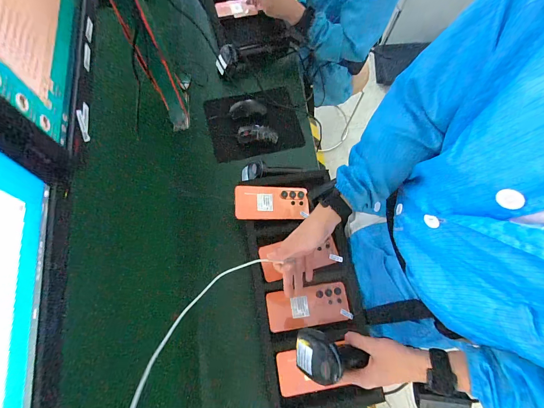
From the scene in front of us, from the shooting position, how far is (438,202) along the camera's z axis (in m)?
0.328

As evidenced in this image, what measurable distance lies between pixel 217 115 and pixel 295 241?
0.506m

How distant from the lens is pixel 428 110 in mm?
358

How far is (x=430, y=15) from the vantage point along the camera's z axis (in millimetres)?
1397

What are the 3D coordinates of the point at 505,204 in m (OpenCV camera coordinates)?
(0.207, 0.001, 0.241)

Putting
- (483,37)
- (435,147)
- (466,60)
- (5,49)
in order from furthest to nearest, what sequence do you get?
(435,147) → (466,60) → (483,37) → (5,49)

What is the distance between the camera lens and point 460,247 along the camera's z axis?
0.311 metres

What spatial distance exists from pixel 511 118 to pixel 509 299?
17.5cm

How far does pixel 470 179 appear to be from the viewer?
0.891ft

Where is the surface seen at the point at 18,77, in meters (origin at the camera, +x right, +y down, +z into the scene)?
(-0.190, -0.095, 0.204)

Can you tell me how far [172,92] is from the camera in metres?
0.714

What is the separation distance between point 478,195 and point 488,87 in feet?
0.352

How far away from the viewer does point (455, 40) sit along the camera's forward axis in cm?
30.4

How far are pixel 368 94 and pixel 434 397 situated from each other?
1.648 meters

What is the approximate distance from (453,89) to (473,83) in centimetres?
3.0

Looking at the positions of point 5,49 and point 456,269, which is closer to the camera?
point 5,49

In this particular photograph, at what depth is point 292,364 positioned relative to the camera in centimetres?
54.7

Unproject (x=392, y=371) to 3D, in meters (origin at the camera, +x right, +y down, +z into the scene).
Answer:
(0.179, 0.249, 0.406)

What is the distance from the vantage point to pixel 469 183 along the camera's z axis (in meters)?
0.273

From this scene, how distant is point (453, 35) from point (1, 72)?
420 millimetres

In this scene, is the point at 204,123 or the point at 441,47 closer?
the point at 441,47

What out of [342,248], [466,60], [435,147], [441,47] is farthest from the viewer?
[342,248]

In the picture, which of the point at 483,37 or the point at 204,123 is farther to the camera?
the point at 204,123
